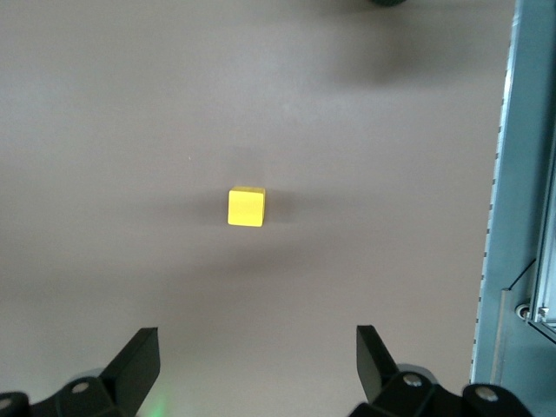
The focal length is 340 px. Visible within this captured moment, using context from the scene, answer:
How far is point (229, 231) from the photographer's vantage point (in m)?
0.538

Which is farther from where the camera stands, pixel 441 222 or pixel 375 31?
pixel 441 222

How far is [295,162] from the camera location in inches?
20.18

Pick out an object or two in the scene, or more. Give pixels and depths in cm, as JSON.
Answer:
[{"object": "block", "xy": [245, 208], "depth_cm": 47.9}, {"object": "aluminium frame rail", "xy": [521, 174], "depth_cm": 50.8}]

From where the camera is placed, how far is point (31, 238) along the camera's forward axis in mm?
543

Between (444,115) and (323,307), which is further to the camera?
(323,307)

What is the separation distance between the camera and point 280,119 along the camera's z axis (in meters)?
0.499

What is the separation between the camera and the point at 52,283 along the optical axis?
1.838 feet

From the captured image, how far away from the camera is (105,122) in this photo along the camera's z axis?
0.503 metres

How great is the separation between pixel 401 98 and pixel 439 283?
0.303 meters

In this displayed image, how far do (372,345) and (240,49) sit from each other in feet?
1.504

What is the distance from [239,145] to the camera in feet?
1.668

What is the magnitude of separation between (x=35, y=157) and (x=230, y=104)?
316 millimetres

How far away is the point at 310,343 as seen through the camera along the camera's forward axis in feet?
1.895

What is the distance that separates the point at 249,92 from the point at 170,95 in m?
0.117

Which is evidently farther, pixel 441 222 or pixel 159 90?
pixel 441 222

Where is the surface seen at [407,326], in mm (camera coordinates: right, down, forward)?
(217, 198, 569)

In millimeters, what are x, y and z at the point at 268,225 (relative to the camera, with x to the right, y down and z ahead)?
(-19, 25, 535)
